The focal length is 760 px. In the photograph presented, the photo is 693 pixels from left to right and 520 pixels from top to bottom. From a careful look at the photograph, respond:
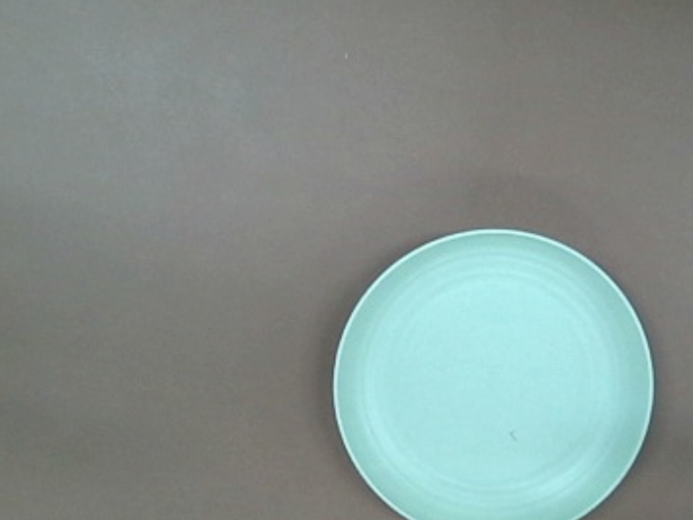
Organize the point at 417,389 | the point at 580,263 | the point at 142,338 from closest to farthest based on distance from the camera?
the point at 580,263 < the point at 417,389 < the point at 142,338

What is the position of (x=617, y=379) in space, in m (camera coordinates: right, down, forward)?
(0.193, 0.085, 0.518)

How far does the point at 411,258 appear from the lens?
1.737ft

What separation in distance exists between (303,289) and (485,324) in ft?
0.446

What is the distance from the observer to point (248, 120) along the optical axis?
0.573 meters

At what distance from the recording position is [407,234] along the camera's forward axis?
55.4 cm

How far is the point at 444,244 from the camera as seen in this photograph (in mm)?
530

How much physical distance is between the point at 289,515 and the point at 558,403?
220 millimetres

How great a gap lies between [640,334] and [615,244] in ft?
0.225

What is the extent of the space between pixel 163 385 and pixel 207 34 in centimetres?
25.8

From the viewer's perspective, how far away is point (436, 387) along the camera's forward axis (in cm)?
54.5

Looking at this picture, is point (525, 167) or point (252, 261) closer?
point (525, 167)

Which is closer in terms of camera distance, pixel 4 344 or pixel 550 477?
pixel 550 477

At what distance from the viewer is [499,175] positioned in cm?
54.2

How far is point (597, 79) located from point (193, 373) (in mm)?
364

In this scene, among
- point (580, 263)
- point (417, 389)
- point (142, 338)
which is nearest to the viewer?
point (580, 263)

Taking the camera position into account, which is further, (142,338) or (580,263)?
(142,338)

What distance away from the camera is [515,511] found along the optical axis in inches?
20.87

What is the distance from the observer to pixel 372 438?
0.548 metres

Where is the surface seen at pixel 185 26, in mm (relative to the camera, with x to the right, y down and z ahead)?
(-111, -165, 579)

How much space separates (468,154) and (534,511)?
0.863 feet

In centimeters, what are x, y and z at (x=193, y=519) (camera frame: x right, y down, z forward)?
(-11.6, 19.9, 58.7)

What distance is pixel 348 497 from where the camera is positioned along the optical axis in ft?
1.856
